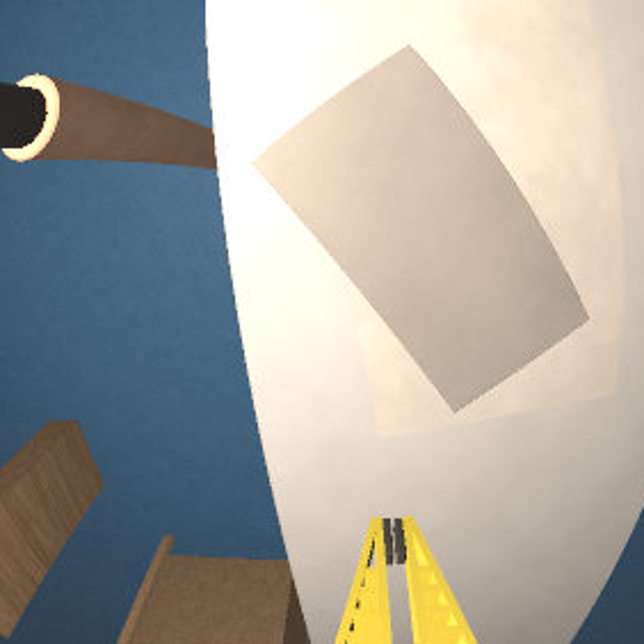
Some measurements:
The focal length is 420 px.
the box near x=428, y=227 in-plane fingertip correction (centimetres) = 4.2 right, 7.1 up
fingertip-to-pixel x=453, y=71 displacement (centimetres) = 7.3 right, 20.9 up, 26.9 forward
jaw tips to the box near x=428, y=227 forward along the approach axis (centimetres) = 20.9
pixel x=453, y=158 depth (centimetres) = 25.4
